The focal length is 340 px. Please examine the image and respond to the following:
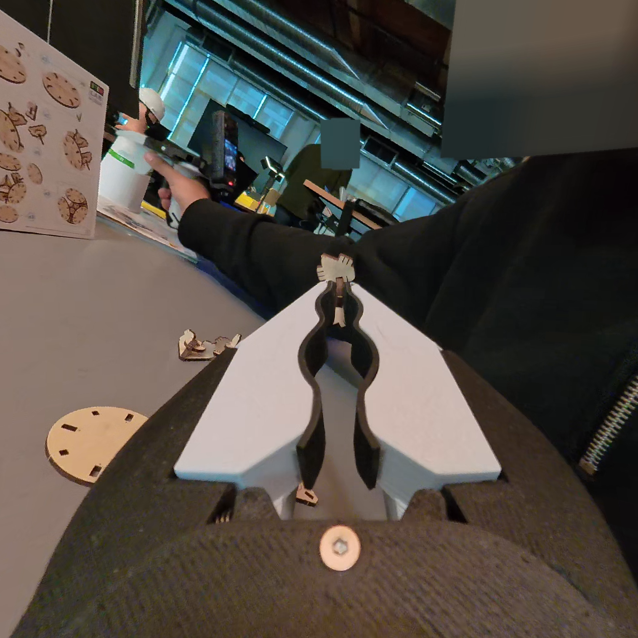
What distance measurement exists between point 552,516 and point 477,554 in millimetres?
18

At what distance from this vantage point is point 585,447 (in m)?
0.194

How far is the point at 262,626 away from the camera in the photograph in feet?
0.144

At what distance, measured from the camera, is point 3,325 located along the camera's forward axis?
21.8 centimetres

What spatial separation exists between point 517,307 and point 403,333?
0.713 feet

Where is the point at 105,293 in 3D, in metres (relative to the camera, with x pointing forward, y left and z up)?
(0.319, 0.188, 0.023)

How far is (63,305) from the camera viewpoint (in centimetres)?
26.9

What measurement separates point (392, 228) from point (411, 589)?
449mm

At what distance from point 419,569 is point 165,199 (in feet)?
2.134

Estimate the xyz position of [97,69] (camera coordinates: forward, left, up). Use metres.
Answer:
(0.394, 0.241, 0.276)

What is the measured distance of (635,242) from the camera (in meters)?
0.216

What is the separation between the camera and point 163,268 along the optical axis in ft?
1.518

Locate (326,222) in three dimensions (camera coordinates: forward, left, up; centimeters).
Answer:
(213.2, -6.4, 61.2)

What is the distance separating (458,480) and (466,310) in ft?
0.953

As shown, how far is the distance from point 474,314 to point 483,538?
0.972 feet

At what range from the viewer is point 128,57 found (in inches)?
16.99

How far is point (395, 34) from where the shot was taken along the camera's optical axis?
369.9cm

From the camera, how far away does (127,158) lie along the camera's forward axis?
1.970ft
